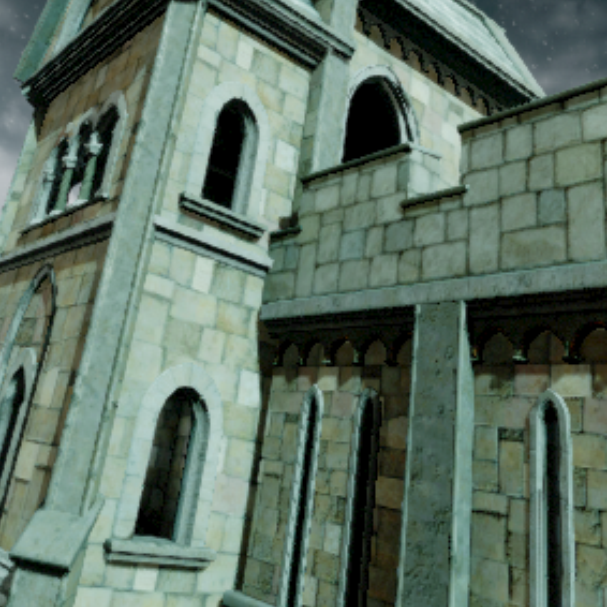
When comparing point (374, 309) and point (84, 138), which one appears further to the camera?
point (84, 138)

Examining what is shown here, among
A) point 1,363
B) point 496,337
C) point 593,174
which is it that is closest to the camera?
point 593,174

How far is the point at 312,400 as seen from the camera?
30.5 ft

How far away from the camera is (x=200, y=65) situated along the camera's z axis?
9.82m

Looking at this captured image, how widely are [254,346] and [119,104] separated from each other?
443 cm

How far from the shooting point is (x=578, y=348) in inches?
267

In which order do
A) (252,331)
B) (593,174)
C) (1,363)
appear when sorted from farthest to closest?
(1,363), (252,331), (593,174)

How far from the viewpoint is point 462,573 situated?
7.11 metres

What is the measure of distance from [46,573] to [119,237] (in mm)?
3854

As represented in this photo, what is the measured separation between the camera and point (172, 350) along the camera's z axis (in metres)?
9.21

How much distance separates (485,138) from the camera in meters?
7.87

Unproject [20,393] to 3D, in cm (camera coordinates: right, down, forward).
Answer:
(-446, 135, 1081)

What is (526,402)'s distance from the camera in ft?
23.3

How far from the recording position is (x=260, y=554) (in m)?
9.31

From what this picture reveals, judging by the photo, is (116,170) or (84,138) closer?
(116,170)

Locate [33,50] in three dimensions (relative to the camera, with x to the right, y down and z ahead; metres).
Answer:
(-5.88, -5.48, 13.72)

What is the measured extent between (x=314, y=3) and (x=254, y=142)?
347 centimetres

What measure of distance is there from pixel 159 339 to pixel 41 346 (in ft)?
7.87

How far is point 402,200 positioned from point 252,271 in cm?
269

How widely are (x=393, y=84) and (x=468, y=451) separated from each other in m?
7.86

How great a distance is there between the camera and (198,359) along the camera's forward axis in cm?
947

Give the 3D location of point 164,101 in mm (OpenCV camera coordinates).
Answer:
(-1985, -2866, 9253)

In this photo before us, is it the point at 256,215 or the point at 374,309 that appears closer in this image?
the point at 374,309
